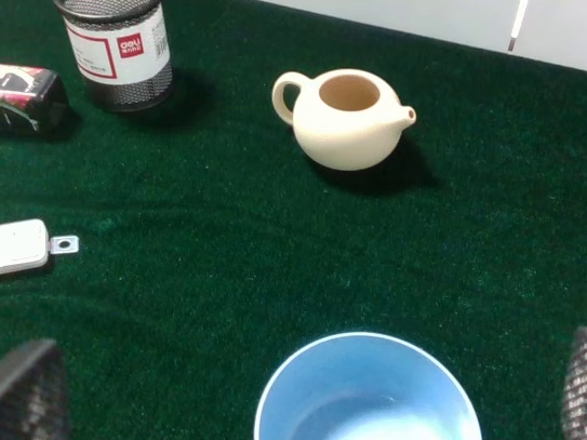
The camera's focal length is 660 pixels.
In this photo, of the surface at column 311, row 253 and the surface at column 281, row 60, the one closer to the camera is the surface at column 311, row 253.
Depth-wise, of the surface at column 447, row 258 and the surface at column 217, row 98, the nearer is the surface at column 447, row 258.
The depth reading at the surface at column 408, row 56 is 64.9 centimeters.
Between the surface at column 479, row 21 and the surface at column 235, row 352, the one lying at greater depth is the surface at column 479, row 21.
